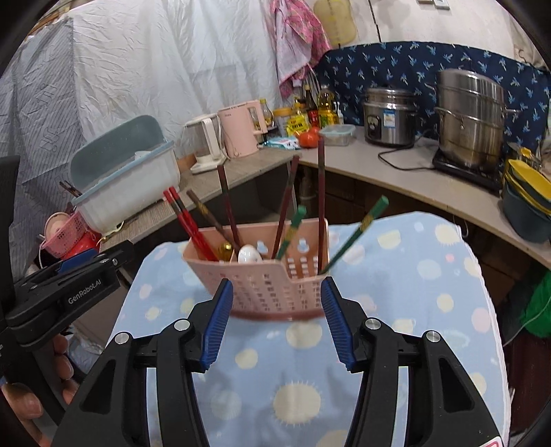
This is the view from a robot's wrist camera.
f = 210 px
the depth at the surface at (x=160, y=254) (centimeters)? Roughly 49.1 centimeters.
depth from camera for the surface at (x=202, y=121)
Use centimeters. I'd say 70.4 centimeters.
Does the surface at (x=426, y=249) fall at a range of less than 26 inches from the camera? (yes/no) yes
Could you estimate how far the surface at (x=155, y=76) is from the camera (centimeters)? The depth is 60.8 centimeters.
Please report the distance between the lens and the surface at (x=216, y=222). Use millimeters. Its depth is about 272 millimeters.
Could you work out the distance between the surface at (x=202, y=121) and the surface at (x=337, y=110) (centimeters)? Straight line: 73.3 centimeters.
